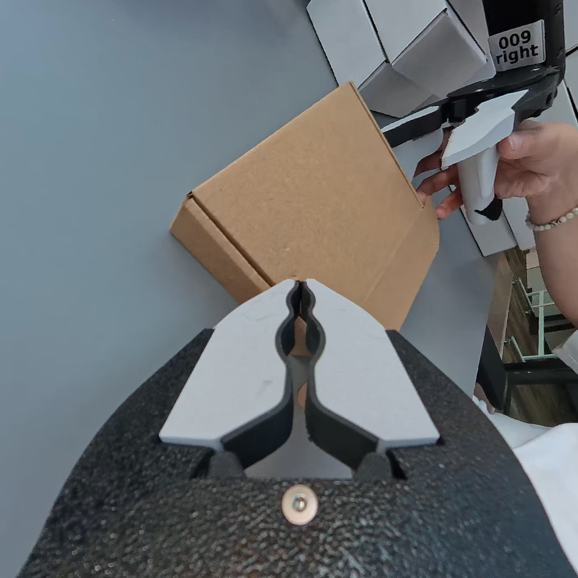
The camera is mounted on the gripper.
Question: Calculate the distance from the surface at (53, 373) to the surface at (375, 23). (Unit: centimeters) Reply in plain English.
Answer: Going straight from the surface at (53, 373) to the surface at (375, 23) covers 36.6 centimeters.

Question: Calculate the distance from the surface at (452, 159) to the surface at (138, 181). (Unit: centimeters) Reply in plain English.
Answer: Going straight from the surface at (452, 159) to the surface at (138, 181) covers 18.6 centimeters.

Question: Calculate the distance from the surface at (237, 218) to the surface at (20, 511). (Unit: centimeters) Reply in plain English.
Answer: Going straight from the surface at (237, 218) to the surface at (20, 511) covers 13.3 centimeters.

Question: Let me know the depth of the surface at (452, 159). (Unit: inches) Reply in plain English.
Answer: Relative to the camera, the surface at (452, 159) sits at a depth of 7.2 inches.

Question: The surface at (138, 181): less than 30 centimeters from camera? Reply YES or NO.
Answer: YES

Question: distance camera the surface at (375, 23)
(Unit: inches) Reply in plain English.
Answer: The surface at (375, 23) has a depth from the camera of 11.0 inches.

